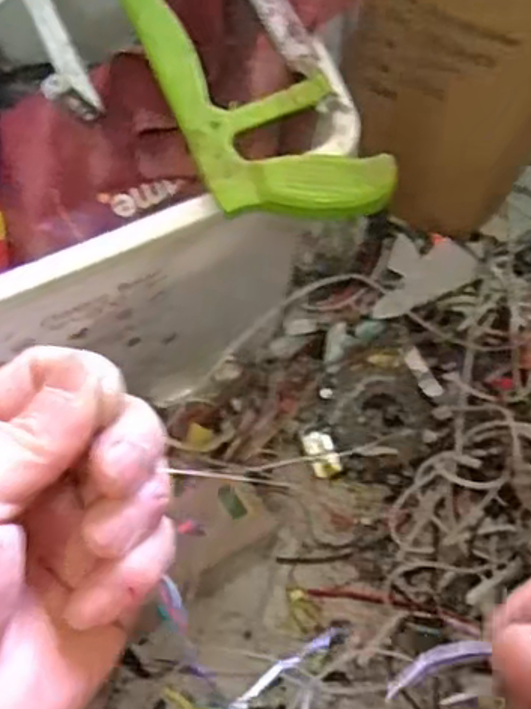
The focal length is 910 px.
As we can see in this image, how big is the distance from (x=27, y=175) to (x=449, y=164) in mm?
403

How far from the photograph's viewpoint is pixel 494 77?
790 millimetres

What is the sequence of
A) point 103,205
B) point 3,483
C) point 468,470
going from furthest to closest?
point 468,470 > point 103,205 > point 3,483

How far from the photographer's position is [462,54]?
0.77m

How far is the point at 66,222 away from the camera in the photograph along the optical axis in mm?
718

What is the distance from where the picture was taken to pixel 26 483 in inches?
9.63

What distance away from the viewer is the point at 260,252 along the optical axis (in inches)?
28.23

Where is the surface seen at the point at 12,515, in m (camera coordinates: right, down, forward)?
(-0.068, 0.043, 0.240)

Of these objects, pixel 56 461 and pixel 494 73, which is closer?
pixel 56 461

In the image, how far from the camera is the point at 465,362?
2.780ft

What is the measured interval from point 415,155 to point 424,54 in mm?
104

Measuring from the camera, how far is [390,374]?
85.8 centimetres

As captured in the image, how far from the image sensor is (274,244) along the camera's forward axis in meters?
0.72

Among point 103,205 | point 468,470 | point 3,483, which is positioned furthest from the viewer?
point 468,470

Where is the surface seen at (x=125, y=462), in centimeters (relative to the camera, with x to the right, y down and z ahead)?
(-3.9, 3.1, 25.4)

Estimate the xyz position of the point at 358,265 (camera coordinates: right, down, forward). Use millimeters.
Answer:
(92, -88, 907)

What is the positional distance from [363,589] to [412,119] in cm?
43.2

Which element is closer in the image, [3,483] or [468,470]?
[3,483]

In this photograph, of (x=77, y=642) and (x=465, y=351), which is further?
(x=465, y=351)

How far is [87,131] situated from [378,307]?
327 millimetres

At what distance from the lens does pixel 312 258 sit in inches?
37.88

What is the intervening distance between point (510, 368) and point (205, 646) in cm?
36.9

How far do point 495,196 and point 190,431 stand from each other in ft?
1.31
